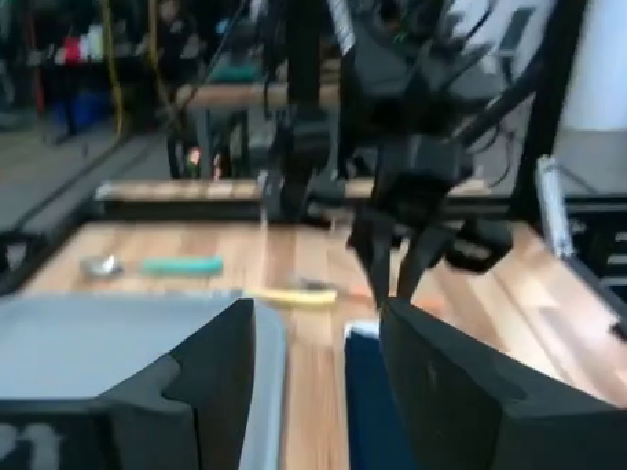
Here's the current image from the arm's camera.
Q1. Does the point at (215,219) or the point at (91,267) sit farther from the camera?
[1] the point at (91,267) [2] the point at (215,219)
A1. 2

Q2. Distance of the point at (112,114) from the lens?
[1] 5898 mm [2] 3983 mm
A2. 2

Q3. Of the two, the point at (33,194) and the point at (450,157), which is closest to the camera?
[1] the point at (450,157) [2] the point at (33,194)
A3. 1

